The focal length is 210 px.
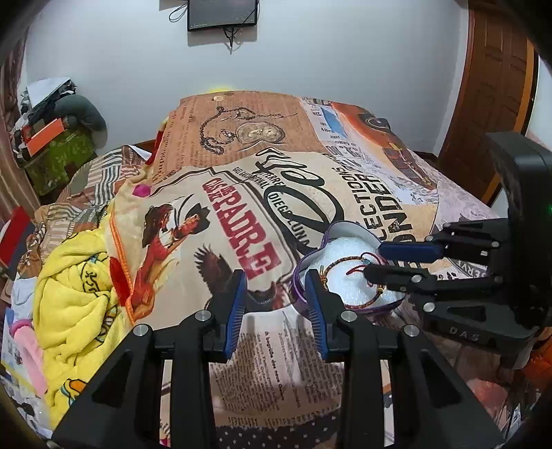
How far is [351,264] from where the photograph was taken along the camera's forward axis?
18.5 centimetres

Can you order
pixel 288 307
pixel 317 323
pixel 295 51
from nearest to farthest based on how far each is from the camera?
1. pixel 317 323
2. pixel 288 307
3. pixel 295 51

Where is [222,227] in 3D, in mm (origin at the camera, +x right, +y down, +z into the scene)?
(-62, 5, 236)

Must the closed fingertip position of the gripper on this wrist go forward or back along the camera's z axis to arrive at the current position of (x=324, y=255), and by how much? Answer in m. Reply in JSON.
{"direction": "forward", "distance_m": 0.063}

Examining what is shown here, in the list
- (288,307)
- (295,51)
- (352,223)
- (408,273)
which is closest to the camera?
(408,273)

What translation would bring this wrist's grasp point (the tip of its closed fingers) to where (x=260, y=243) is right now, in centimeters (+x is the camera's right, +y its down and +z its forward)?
(-1.6, -1.4, 8.1)

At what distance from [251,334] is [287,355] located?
0.118 feet

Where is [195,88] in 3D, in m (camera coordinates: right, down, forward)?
(-0.512, -0.844, 1.071)

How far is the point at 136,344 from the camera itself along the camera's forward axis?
5.6 centimetres

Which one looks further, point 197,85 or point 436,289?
point 197,85

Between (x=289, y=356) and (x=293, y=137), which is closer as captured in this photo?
(x=289, y=356)

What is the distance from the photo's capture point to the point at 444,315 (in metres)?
0.078

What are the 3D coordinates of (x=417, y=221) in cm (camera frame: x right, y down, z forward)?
(19.8, -0.1, 25.2)

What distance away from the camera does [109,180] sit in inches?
24.99

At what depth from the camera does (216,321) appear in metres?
0.077

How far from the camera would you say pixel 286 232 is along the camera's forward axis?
223 mm

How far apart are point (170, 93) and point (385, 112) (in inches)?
63.41

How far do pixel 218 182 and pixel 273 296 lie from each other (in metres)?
0.243

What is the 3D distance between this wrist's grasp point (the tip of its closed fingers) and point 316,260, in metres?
0.065

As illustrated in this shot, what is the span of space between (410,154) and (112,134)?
5.728ft

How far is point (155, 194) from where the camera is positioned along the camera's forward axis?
37.0 centimetres

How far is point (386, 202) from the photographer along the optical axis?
267mm

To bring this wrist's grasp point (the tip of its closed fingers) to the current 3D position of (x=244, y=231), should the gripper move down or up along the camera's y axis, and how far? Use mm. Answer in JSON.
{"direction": "up", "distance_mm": 25}

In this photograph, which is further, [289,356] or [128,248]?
[128,248]

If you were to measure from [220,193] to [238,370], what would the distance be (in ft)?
0.711

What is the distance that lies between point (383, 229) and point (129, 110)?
61.69 inches

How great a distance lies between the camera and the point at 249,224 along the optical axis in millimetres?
229
